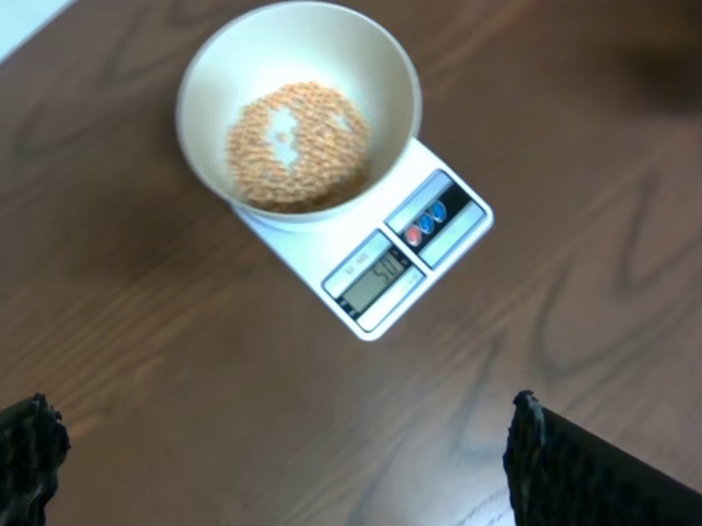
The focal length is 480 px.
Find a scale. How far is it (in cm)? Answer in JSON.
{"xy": [370, 257], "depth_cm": 38.3}
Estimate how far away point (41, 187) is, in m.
0.447
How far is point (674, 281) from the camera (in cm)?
37.7
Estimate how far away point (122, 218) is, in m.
0.431
